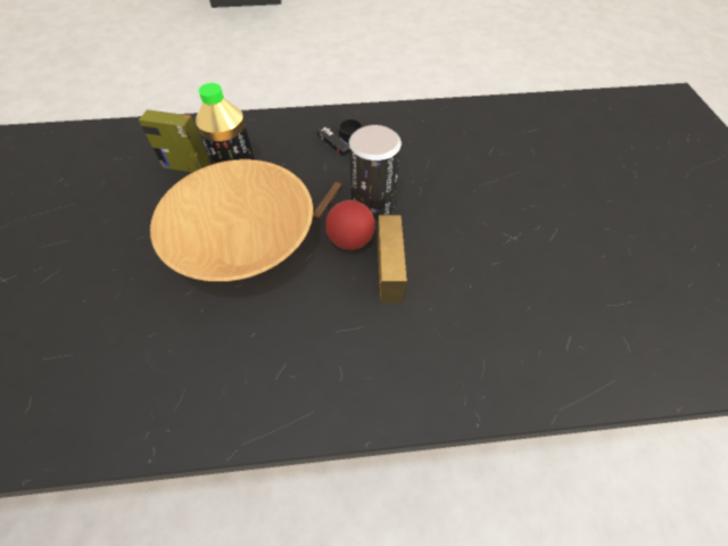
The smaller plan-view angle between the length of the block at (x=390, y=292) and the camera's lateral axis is 89°.
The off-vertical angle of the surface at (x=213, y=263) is 49°.
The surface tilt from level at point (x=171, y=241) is 48°.
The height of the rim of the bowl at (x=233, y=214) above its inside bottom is 2 inches.
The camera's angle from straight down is 34°.
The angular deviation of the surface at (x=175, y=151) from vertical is 0°.
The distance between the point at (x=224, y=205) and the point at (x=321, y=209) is 5 inches.
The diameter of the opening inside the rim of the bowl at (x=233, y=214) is 8 inches.
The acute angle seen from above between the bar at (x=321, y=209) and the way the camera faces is 25°.
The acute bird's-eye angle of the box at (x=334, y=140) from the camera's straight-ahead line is 40°.
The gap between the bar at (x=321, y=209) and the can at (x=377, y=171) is 1 inch.
